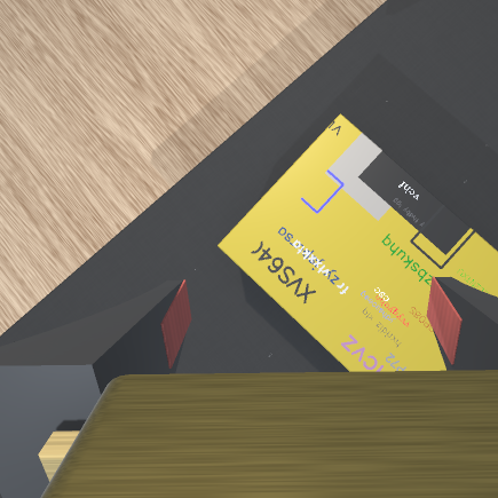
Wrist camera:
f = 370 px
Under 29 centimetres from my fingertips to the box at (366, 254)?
Yes

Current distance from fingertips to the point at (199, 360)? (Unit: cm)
~22 centimetres

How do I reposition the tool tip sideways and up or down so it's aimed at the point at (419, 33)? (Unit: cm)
Right: 10 centimetres / up: 10 centimetres

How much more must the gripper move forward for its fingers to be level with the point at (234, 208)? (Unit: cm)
~19 centimetres

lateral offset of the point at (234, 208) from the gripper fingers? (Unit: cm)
Left: 6 centimetres

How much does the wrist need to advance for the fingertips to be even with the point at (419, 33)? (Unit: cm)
~26 centimetres

